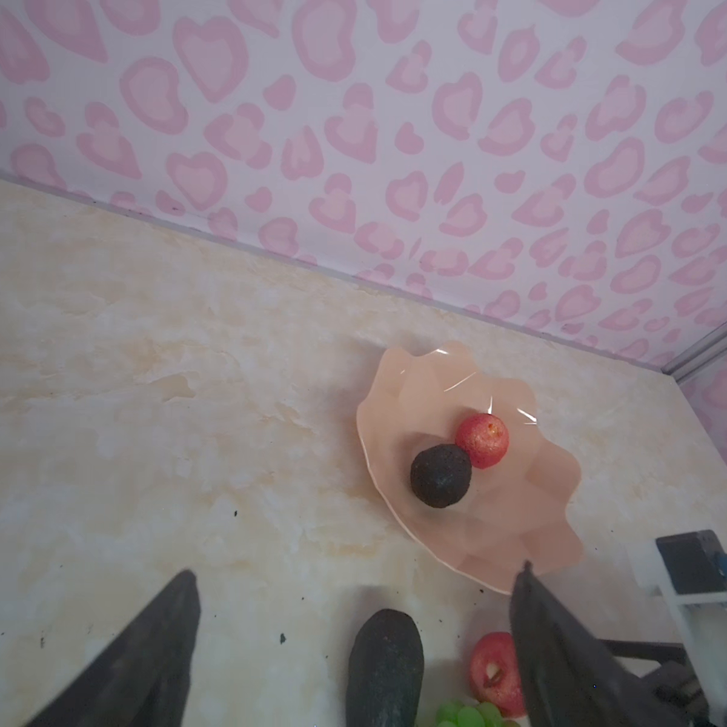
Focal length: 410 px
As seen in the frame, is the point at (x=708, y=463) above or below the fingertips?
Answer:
Above.
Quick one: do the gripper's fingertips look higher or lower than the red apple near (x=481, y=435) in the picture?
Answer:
Lower.
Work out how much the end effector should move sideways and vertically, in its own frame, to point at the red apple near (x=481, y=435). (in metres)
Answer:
Right: 0.141 m / down: 0.169 m.
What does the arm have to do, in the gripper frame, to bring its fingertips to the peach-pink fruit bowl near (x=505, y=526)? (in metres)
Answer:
Right: 0.162 m / down: 0.240 m / forward: 0.240 m.
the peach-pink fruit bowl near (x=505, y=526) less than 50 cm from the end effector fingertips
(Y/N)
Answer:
Y.
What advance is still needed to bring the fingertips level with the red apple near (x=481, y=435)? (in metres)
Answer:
~0.290 m.
